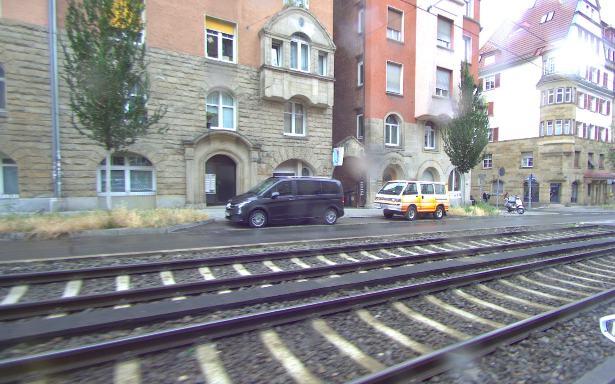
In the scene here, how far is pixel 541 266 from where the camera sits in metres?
6.68

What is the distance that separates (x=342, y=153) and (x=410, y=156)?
6.00 meters

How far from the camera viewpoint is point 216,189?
16.0m

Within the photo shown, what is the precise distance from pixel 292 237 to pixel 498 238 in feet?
22.5

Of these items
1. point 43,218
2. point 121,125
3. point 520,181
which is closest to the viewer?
point 43,218

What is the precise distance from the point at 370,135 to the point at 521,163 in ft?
90.0

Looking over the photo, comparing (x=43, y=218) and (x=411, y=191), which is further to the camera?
(x=411, y=191)

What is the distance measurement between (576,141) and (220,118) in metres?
40.6

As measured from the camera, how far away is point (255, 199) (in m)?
11.5

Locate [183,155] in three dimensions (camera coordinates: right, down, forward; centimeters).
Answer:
(-587, -174, 1458)

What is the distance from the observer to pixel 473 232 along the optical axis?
1072 cm

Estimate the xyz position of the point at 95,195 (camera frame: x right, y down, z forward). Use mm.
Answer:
(-8845, 40, 12994)

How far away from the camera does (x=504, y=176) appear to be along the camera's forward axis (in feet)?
128

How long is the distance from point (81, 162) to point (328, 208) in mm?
10098

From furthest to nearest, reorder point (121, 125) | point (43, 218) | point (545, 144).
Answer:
point (545, 144)
point (121, 125)
point (43, 218)

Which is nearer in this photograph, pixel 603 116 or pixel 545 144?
pixel 545 144

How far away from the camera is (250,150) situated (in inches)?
630

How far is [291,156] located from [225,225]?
7.80 meters

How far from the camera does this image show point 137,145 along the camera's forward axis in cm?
1365

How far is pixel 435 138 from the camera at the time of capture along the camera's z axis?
23795mm

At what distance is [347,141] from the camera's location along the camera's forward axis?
19.4 m

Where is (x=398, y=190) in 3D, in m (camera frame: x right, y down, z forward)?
(4.35, -0.17, 15.39)
